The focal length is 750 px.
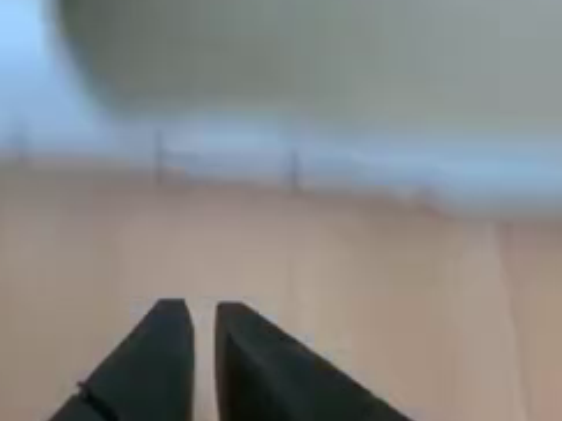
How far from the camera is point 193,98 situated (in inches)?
5.95

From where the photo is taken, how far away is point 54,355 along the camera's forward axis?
136 millimetres

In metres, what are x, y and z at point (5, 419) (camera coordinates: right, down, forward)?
(-0.050, 0.038, 0.131)

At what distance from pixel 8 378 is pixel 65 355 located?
11 millimetres

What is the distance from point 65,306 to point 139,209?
0.079 ft

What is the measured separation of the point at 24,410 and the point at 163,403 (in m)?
0.072

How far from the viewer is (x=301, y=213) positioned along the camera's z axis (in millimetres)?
153

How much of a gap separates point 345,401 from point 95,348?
0.246 feet

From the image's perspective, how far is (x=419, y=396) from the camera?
14.9 cm

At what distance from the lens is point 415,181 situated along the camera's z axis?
0.526 feet

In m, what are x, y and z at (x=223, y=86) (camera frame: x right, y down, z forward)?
(-0.012, -0.025, 0.154)

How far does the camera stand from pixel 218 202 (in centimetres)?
15.0

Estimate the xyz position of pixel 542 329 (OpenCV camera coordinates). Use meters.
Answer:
(0.050, 0.023, 0.158)

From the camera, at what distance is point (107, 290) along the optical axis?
0.463ft

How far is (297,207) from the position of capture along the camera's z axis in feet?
0.504

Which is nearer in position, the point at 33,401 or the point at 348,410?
the point at 348,410

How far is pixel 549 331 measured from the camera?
0.518 ft

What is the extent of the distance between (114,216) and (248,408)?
0.071m

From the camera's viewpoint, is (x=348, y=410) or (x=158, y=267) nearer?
(x=348, y=410)
